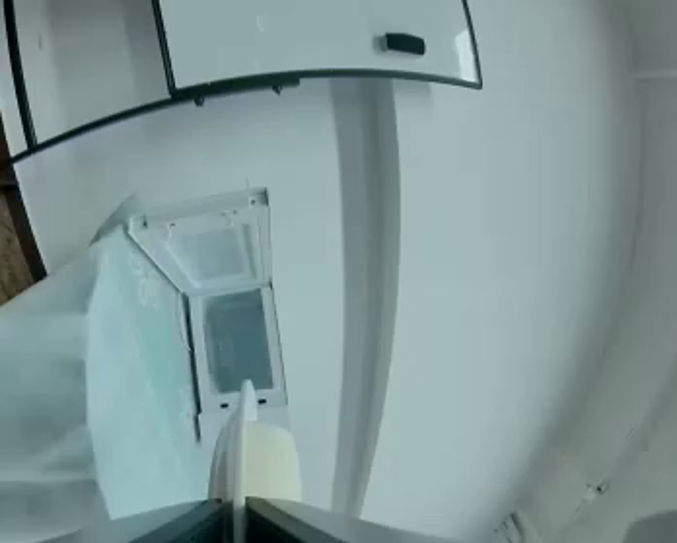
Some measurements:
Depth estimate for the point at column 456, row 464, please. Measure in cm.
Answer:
166.7 cm
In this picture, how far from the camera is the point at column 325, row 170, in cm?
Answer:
115.4 cm
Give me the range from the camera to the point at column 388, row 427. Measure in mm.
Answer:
1387 mm
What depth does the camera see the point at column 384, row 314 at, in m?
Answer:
1.306 m
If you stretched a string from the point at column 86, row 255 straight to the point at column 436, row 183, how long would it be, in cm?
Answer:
110.0 cm
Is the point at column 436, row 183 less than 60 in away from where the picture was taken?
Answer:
Yes
